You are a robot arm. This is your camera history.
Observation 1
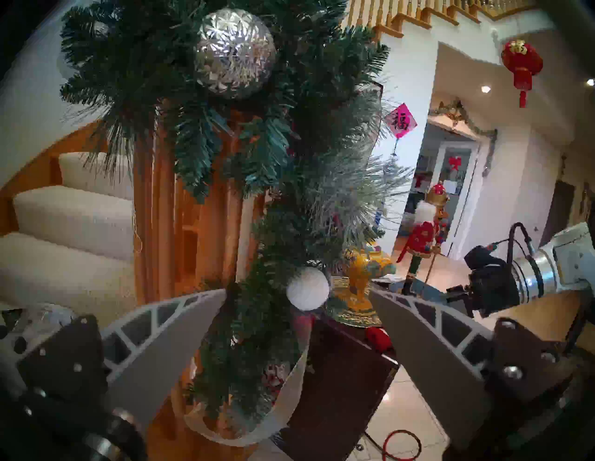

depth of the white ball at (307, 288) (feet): 1.1
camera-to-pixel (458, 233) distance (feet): 11.5
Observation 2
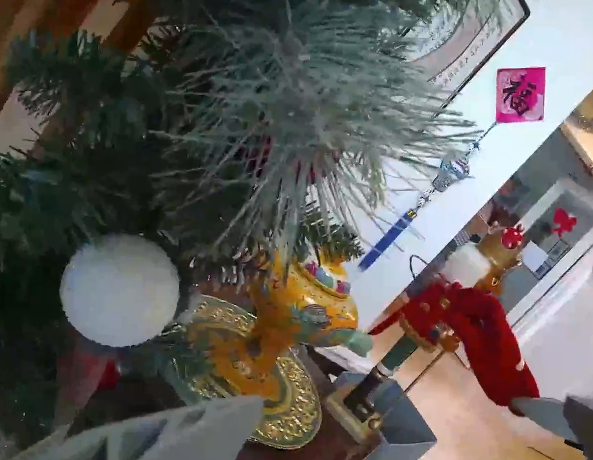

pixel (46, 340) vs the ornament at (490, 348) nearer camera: ornament at (490, 348)
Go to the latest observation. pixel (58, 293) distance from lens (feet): 1.1
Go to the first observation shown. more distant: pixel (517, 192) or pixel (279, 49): pixel (517, 192)
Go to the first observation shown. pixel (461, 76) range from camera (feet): 6.9
